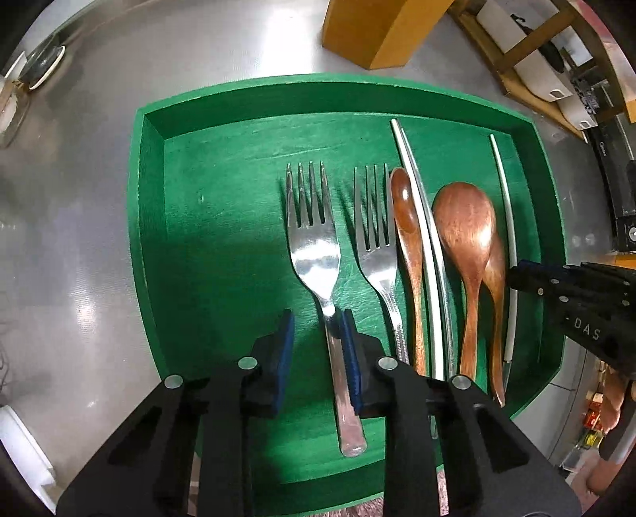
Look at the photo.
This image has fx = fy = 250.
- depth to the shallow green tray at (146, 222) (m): 0.095
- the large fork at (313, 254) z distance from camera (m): 0.128
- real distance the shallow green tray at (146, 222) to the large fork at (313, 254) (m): 0.087
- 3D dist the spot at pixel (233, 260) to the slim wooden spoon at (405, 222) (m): 0.098
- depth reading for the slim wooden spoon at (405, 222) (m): 0.135
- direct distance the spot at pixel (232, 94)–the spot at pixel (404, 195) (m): 0.112
